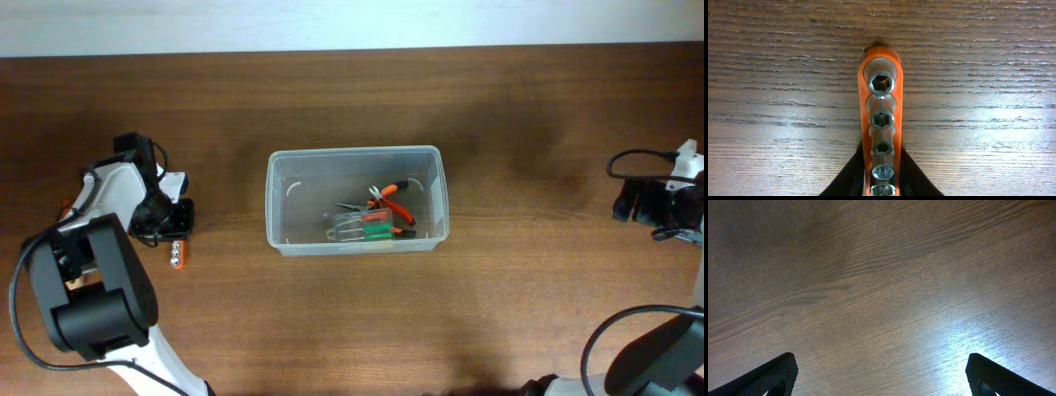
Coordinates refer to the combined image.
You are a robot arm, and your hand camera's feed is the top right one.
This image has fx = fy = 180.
1. Is the spot at pixel 934,90 less than 5 centimeters from the camera?
Nope
2. For this image, determine the depth of the orange socket rail at 882,108. I need it in cm. Leave out the unit.
6.8
3. How much distance lies between the orange socket rail at 882,108 and the spot at pixel 831,42, point to point (cm)? Leave out the unit.
3.2
4. Guess how far the spot at pixel 793,42 is from the lens. I need it in cm. Leave out the unit.
6.8
